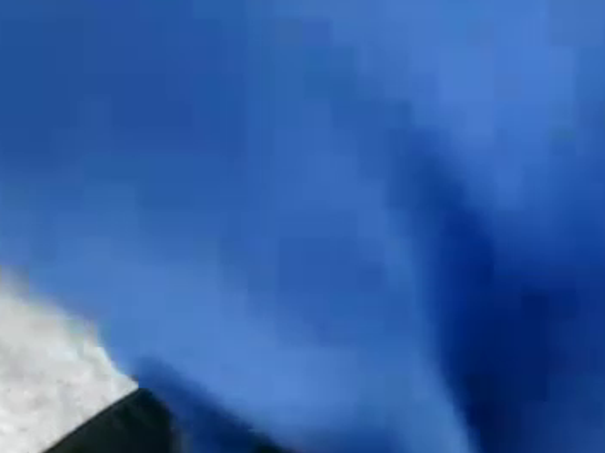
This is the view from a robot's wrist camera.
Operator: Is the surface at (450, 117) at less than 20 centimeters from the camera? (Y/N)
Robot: Y
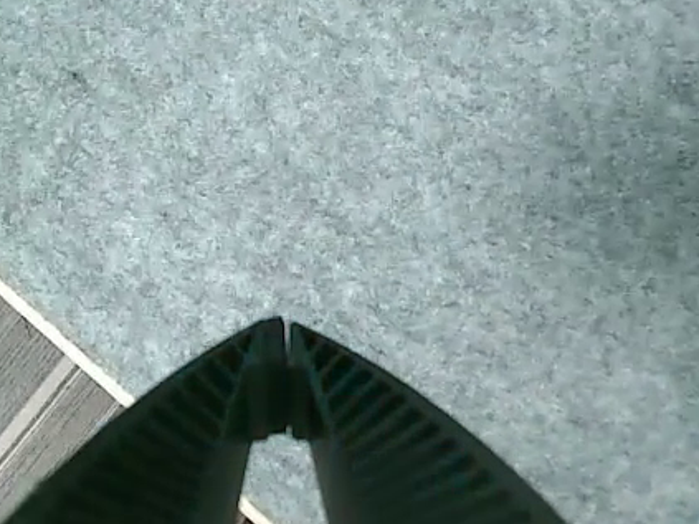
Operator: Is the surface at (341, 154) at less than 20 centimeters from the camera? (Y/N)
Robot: N
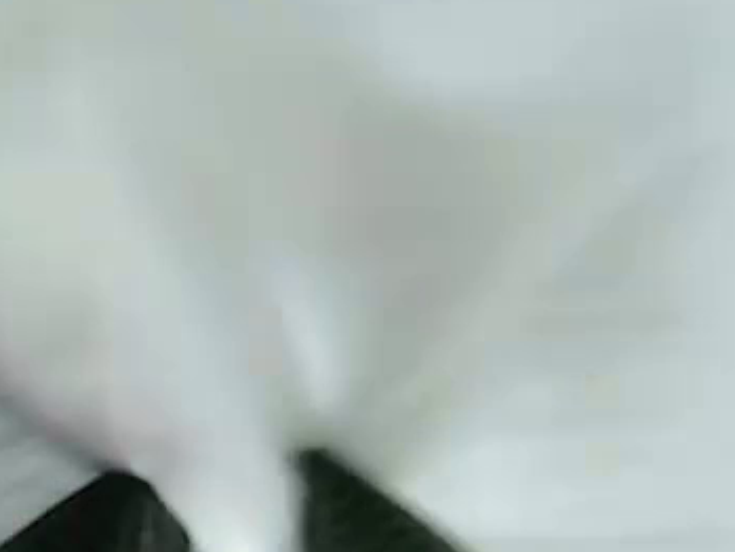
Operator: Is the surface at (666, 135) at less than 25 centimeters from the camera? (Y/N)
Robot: Y
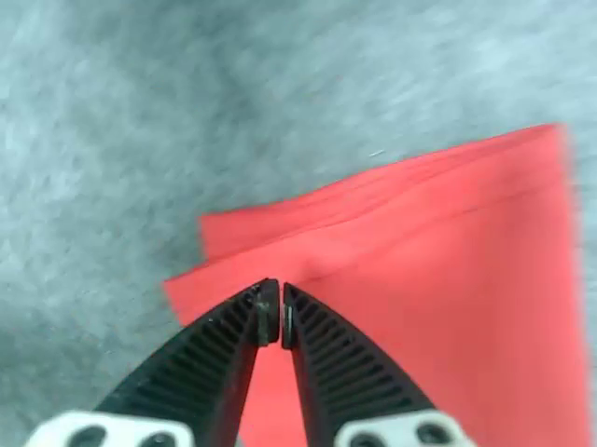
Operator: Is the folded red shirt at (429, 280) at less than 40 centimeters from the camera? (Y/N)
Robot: Y
